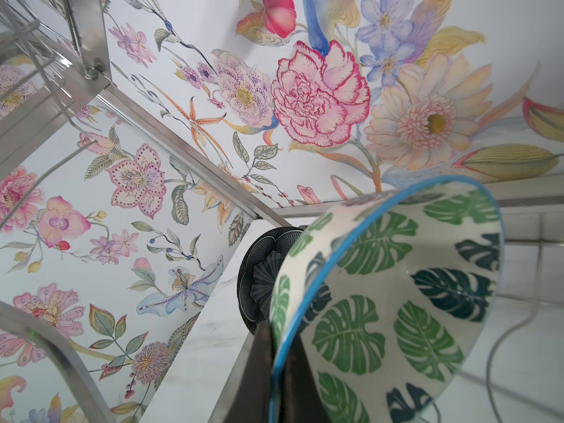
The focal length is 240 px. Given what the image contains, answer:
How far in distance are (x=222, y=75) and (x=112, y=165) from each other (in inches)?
16.24

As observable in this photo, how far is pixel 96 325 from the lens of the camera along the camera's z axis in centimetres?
55.1

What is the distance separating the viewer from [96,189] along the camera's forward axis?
1.817 ft

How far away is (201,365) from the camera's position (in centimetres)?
46.2

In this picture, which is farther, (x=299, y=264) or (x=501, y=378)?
(x=501, y=378)

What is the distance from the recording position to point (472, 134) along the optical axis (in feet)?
0.779

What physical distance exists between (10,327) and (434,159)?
1.393 ft

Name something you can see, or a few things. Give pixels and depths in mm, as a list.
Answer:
- green-leaf bowl [402, 293]: 147 mm

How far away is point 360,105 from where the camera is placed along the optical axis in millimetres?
275

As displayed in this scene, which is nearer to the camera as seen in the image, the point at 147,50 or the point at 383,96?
the point at 383,96

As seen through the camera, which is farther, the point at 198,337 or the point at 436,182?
the point at 198,337

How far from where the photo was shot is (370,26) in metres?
0.207

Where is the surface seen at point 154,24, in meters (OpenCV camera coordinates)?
(-0.185, -0.254, 0.324)

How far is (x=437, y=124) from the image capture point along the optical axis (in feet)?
0.814

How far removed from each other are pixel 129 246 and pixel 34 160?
264mm

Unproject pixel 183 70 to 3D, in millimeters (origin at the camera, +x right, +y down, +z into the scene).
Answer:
(-165, -221, 379)

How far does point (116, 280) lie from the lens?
572 millimetres

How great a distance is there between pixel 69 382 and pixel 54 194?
49.8 cm
